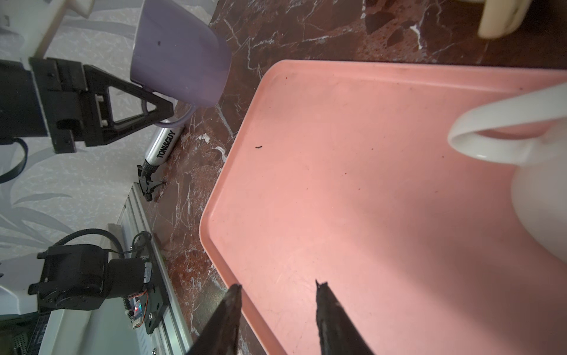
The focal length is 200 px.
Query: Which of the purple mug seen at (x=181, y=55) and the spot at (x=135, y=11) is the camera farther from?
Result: the spot at (x=135, y=11)
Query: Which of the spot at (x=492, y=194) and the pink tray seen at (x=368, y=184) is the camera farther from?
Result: the pink tray seen at (x=368, y=184)
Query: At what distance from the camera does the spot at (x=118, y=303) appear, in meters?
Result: 0.476 m
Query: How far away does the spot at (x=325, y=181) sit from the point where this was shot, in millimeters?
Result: 200 mm
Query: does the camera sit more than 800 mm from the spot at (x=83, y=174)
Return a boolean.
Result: false
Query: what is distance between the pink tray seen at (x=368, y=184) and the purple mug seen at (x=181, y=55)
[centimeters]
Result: 20.2 cm
